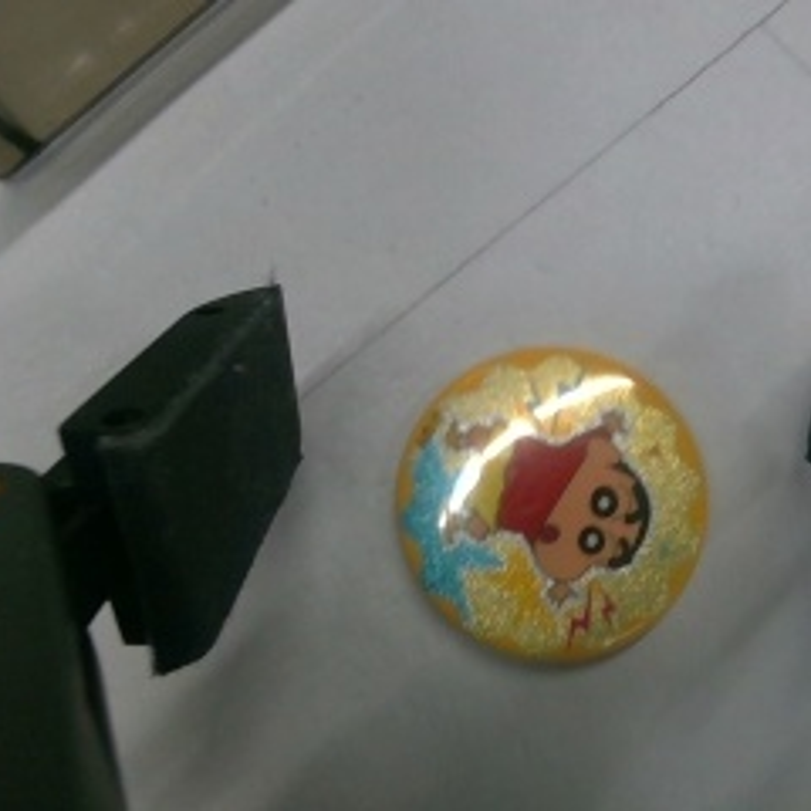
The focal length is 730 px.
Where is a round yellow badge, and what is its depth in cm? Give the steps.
Position in the image: (555, 501)
Endpoints: (484, 640), (622, 365)
Size in the image = sqrt((622 - 484)^2 + (640 - 365)^2) = 308 px
Physical size ≈ 4.3 cm
Distance from the camera = focal length * physical size / size in the image = 730 * 4.3 / 308 = 10.2 cm
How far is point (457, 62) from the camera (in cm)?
11.9
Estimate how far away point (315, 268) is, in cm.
11.4
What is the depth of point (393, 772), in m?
0.102
